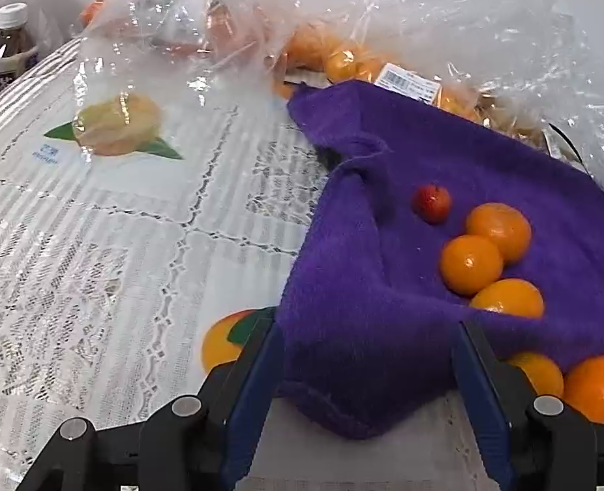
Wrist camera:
1. Let me know how far beyond the spot at (x=356, y=352) the spot at (x=442, y=154) sits along the viewing direction.
16.4 cm
2. Work out how far the spot at (x=359, y=160) is from the camera's viewpoint.
18.3 cm
3. Let me check the distance from the spot at (x=359, y=160) to the small red fruit located at (x=432, y=202).
7.0 cm
